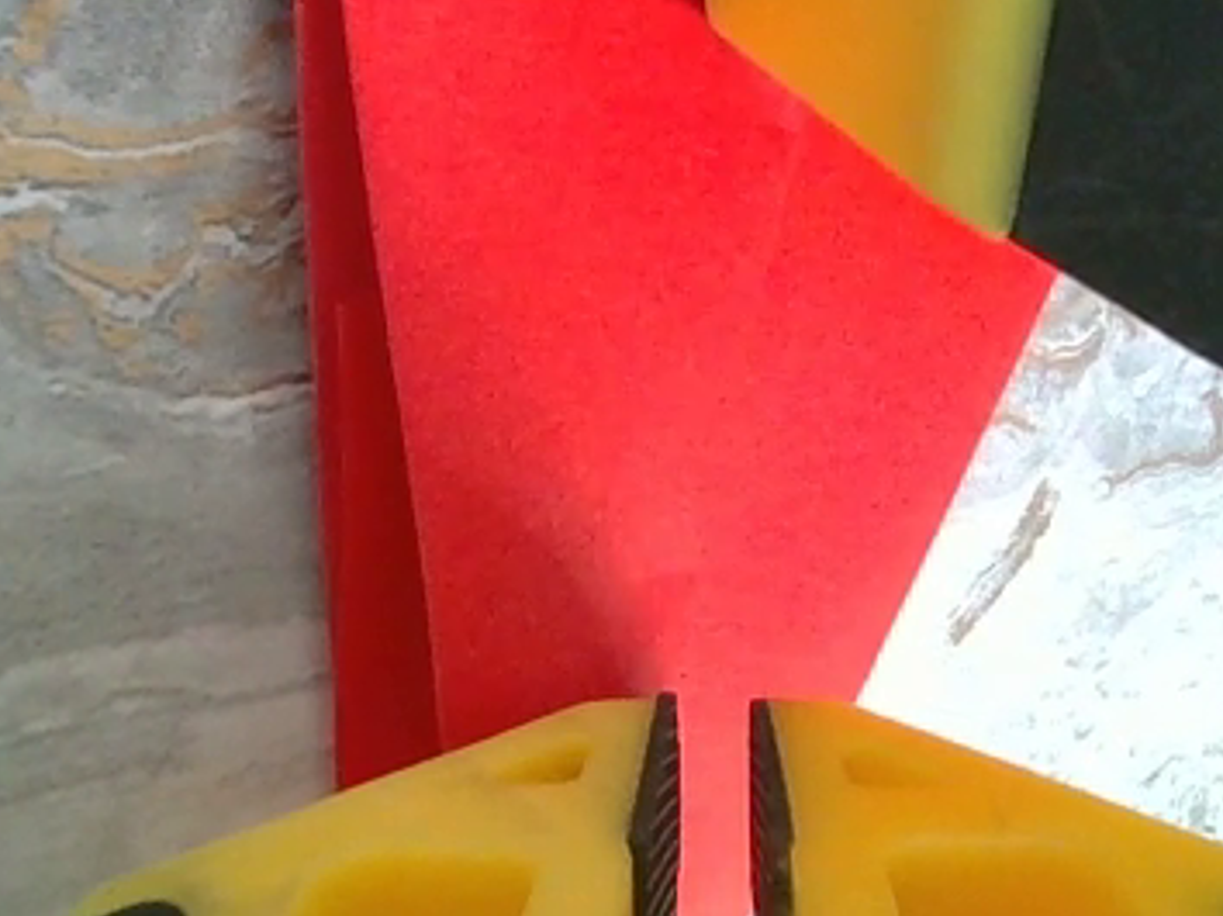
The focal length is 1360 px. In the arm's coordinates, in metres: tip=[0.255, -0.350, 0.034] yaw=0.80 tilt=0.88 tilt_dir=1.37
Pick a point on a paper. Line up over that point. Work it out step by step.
Paper: pixel (606, 295)
Spot straight below the gripper: (545, 707)
Gap right in the image ≈ 0.004 m
Gap up in the image ≈ 0.032 m
Image right, in the arm's axes = (cos(yaw), sin(yaw)) = (cos(0.80), sin(0.80)) = (0.697, 0.717)
Image up, in the arm's axes = (-sin(yaw), cos(yaw)) = (-0.717, 0.697)
Move = gap right * image right + gap up * image up = 0.004 * (0.697, 0.717) + 0.032 * (-0.717, 0.697) = (-0.020, 0.025) m
New position = tip + move = (0.255, -0.350) + (-0.020, 0.025) = (0.235, -0.325) m
Length of the move = sqrt((-0.020)^2 + 0.025^2) = 0.032 m
Lined up to begin with (within 0.02 m)? 0.032 >= 0.02, so no
